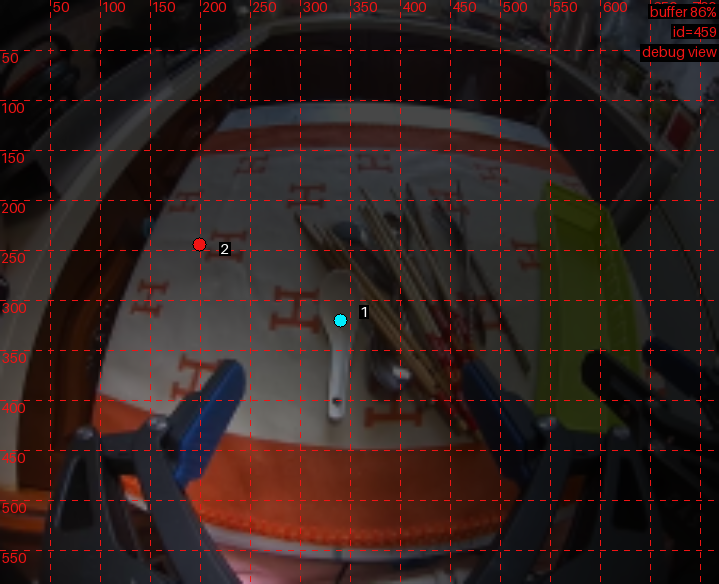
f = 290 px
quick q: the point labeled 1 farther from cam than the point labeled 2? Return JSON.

{"estimate": false}

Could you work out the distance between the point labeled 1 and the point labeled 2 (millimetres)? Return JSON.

{"estimate_mm": 190}

